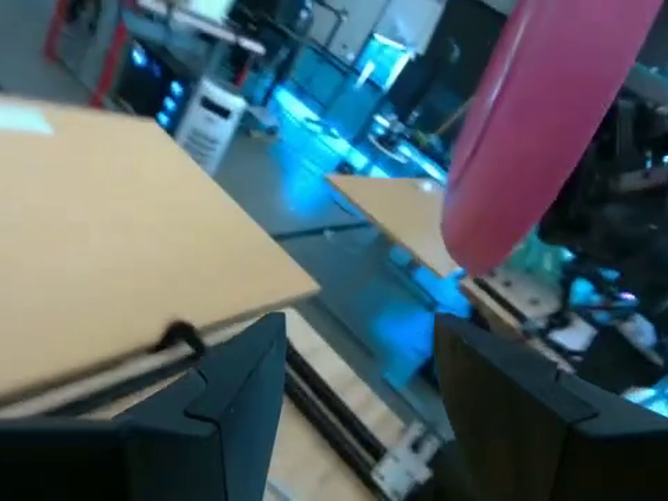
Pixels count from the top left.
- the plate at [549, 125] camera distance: 0.15 m
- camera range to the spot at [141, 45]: 3.00 m
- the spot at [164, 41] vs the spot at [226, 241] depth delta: 2.18 m
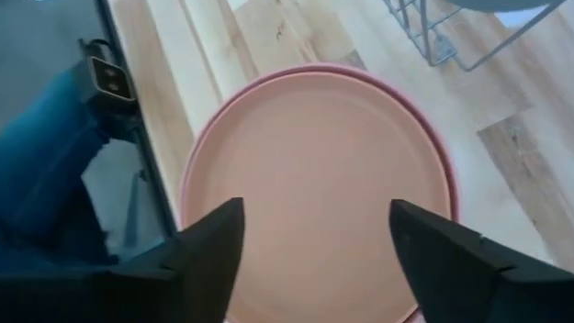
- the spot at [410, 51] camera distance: 0.24 m
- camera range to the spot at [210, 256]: 0.08 m
